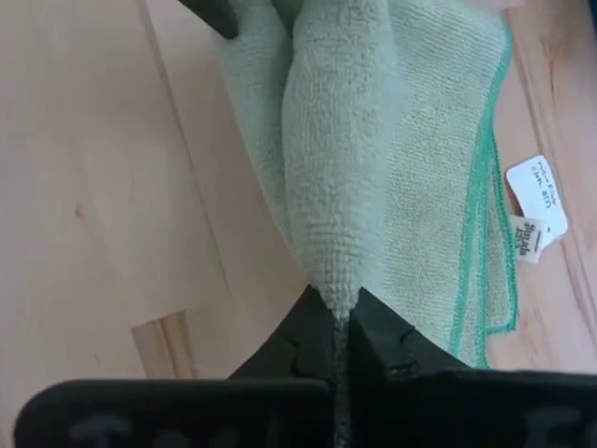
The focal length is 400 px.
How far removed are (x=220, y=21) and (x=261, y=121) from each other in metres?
0.032

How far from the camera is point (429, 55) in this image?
0.199m

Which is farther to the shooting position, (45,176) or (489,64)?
(489,64)

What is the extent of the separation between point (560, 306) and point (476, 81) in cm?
14.3

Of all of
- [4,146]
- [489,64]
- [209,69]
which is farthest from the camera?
[489,64]

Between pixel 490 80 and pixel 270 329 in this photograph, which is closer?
pixel 270 329

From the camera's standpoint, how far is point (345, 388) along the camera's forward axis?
80mm

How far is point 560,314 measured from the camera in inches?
9.48

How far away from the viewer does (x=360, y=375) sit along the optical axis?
0.071 m

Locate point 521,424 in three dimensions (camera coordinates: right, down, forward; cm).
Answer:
(2.0, 1.8, 3.5)

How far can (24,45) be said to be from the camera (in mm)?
155

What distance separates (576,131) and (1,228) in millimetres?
312

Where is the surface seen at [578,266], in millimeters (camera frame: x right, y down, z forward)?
(172, 26, 248)

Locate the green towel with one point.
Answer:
(386, 148)

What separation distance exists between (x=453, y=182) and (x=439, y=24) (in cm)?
7.8

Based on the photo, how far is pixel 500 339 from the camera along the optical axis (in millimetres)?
225

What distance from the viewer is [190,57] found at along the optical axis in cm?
17.6

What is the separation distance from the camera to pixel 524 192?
0.235 meters
